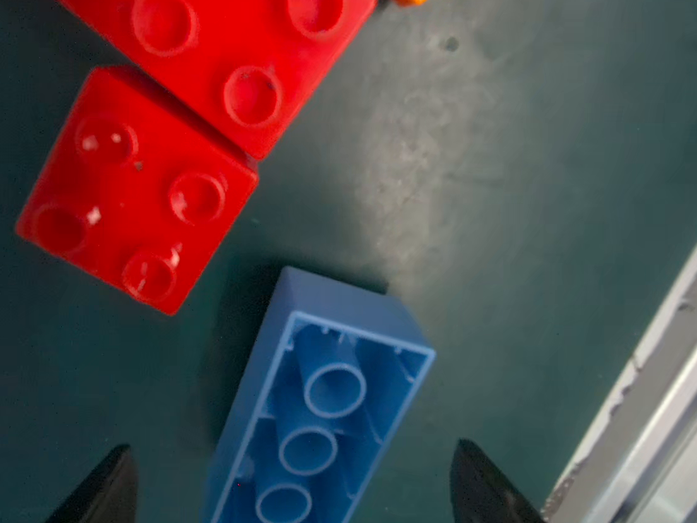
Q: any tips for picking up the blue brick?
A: Grip it across its two long sides, since it's lying with its hollow underside facing up.
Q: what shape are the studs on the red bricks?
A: round, short cylinders
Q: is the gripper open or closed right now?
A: It's open, with a wide gap between the two fingertips.
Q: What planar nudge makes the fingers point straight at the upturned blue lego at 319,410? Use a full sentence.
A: Aligning the claw with the upturned blue lego at 319,410 in the gripper's own frame takes 0.5 cm to the right and 1.1 cm up.
